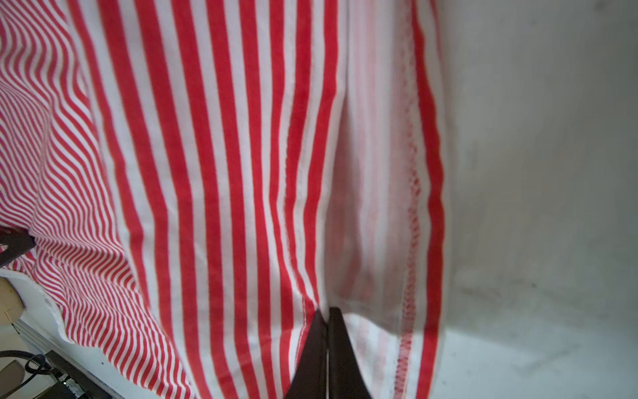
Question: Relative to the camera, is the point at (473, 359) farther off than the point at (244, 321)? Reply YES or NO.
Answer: NO.

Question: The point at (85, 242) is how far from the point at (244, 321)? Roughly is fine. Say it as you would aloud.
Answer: Fifteen centimetres.

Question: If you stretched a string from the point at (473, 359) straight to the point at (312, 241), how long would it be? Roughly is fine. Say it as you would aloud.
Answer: Seven centimetres.

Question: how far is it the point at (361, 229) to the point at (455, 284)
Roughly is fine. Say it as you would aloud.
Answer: Four centimetres.

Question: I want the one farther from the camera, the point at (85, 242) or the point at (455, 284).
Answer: The point at (85, 242).

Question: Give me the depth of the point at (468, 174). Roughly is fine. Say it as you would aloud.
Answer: Six centimetres.

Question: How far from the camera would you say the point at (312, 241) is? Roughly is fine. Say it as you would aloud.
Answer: Nine centimetres.

